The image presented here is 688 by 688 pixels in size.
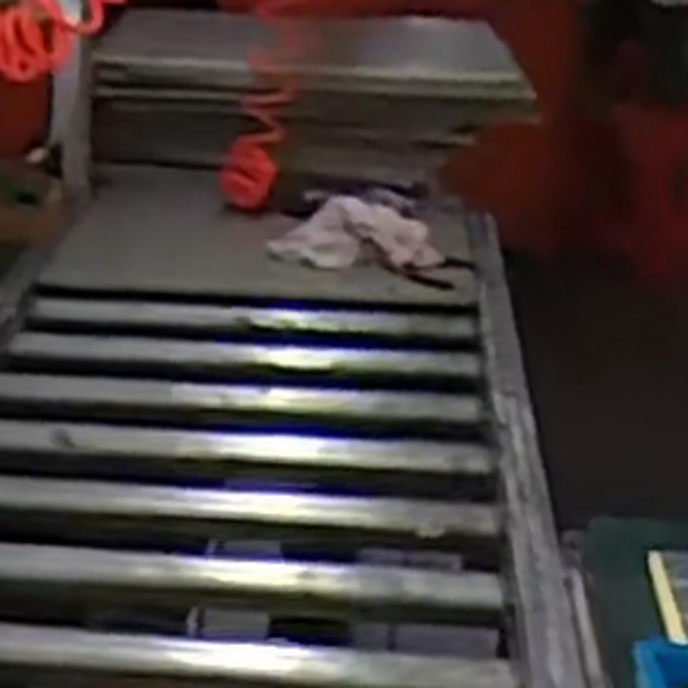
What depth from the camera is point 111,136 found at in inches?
96.55

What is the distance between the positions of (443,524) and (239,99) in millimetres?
1132

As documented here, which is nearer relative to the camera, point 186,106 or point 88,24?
point 88,24

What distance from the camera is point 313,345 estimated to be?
76.85 inches

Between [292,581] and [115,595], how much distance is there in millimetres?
159

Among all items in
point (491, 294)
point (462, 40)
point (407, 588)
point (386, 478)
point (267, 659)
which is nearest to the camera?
point (267, 659)

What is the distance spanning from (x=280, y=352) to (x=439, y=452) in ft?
1.069

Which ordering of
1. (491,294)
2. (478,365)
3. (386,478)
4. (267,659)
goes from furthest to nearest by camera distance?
(491,294) → (478,365) → (386,478) → (267,659)

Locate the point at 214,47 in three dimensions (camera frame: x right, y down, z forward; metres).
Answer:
(-0.209, -0.471, 2.530)

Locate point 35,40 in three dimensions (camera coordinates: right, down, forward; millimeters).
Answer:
(-316, -311, 1607)

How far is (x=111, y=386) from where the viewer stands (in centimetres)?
177.4

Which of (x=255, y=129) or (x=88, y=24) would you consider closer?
(x=88, y=24)

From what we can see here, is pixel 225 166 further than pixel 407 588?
Yes

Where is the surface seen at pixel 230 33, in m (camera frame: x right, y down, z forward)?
(-0.180, -0.483, 2.484)

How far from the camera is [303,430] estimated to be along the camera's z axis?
1.676m

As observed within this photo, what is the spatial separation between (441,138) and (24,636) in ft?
5.182

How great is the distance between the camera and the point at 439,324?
2.051 metres

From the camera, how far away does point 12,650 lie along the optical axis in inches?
48.41

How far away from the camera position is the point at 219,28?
257.3cm

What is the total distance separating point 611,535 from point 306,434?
15.87 inches

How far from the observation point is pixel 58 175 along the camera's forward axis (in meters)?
2.416

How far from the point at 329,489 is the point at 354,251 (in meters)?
0.683

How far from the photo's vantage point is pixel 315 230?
2209mm
